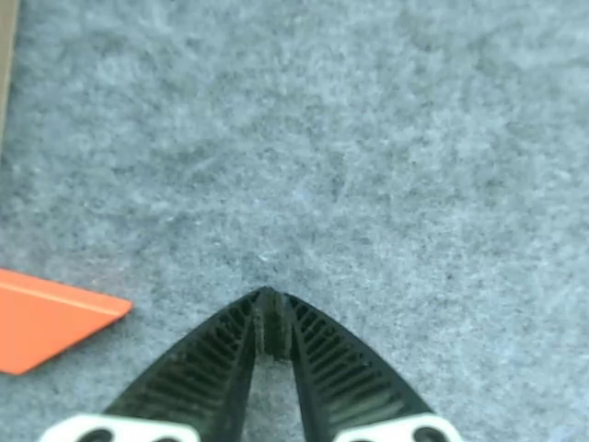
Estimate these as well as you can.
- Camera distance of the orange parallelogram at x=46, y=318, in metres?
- 0.108 m
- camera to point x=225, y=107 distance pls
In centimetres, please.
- 10.7 cm
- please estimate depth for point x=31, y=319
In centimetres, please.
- 10.8 cm
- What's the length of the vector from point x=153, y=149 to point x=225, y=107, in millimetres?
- 22 mm
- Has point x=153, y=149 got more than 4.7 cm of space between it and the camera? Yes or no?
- Yes
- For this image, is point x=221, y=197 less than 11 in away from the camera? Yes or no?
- Yes
